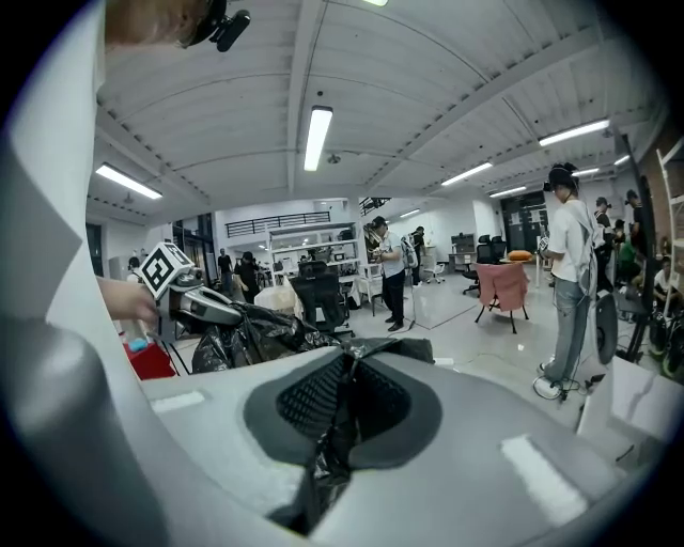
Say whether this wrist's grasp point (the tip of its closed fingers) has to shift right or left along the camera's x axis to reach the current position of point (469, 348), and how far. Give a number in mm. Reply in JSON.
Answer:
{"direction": "right", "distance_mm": 1372}

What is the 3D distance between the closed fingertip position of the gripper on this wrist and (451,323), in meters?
2.588

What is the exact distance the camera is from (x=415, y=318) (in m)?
2.418

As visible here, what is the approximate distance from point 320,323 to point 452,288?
343.7 centimetres

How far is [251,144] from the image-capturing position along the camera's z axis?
1.789 metres

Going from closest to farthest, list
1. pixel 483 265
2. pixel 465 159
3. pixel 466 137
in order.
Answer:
pixel 483 265 < pixel 466 137 < pixel 465 159

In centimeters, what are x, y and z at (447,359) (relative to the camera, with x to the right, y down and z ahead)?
(101.2, 89.8, 131.8)

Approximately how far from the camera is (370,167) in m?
3.064

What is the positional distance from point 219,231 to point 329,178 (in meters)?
5.374

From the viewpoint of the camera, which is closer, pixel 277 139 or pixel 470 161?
pixel 277 139

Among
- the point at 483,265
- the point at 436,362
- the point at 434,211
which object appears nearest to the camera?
the point at 436,362

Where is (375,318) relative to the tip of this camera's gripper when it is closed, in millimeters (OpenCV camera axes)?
(543, 818, 2601)

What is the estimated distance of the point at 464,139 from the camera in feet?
6.559

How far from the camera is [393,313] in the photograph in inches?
92.61

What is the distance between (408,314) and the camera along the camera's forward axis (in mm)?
2657

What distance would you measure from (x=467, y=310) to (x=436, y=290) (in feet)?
4.848

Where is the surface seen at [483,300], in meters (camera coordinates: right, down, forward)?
(1.836, 0.424, 1.733)

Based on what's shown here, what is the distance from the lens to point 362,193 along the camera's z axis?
395.4cm

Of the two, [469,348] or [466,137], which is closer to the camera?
[469,348]

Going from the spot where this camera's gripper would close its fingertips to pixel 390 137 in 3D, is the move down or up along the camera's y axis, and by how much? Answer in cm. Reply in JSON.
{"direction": "up", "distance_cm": 214.5}

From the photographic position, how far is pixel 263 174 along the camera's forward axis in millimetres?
2680

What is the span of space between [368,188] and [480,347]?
3934 mm

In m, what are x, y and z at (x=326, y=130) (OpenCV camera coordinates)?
(-0.198, -1.494, 1.432)

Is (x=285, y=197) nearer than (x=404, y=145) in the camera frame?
No

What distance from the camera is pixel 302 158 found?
8.066 ft

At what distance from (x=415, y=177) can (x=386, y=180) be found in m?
0.786

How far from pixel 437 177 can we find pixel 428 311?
3.577 m
